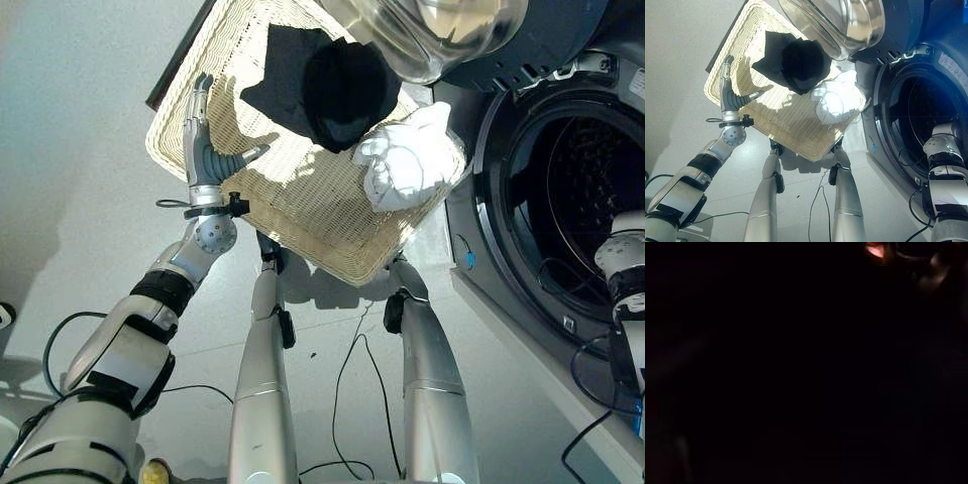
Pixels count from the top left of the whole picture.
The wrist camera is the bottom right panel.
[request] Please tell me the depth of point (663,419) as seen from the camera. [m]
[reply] 0.093m
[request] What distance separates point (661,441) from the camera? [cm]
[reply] 9.9cm
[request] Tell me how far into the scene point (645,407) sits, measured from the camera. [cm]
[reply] 8.9cm
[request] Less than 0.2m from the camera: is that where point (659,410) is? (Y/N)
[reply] Y
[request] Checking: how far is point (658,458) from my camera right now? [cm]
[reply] 10.3cm
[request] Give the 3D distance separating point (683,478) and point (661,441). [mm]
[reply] 24mm
